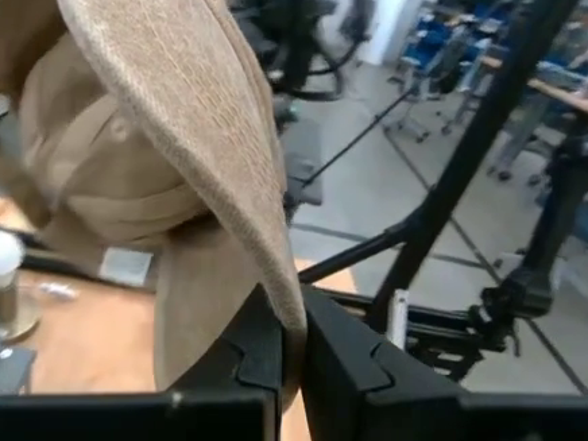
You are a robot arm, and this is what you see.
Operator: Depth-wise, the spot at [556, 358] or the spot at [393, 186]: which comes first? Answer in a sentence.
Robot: For the spot at [556, 358] versus the spot at [393, 186], closer to the camera is the spot at [556, 358].
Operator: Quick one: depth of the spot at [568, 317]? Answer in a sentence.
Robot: The distance from the camera to the spot at [568, 317] is 2.92 m.
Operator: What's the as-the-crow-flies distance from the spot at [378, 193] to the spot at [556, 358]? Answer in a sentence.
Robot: The distance from the spot at [378, 193] to the spot at [556, 358] is 1.67 m.
